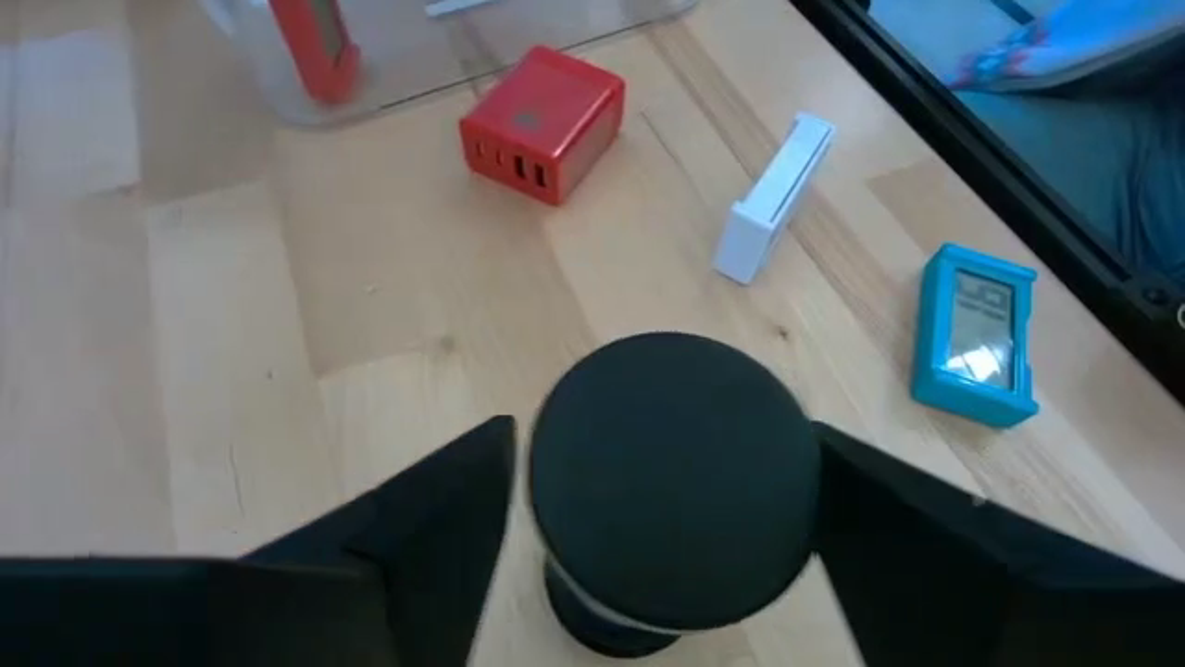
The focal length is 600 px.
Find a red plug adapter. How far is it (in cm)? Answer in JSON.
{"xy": [541, 126], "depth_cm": 22.9}
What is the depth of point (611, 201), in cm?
24.9
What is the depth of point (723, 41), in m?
0.309
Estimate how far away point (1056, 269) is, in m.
0.247
